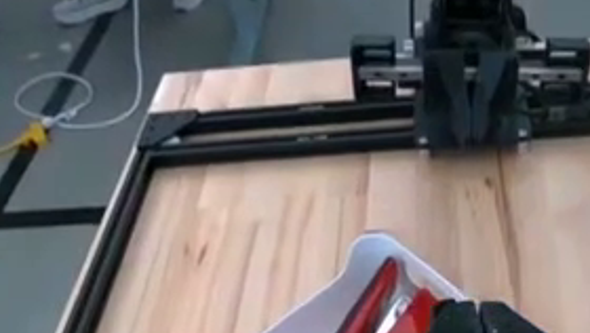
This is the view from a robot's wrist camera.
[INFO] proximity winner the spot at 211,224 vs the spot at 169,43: The spot at 211,224.
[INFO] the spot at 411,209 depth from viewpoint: 69.4 cm.
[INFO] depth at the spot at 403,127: 77.1 cm.
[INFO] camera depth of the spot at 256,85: 90.9 cm.
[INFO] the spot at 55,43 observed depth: 296.6 cm.
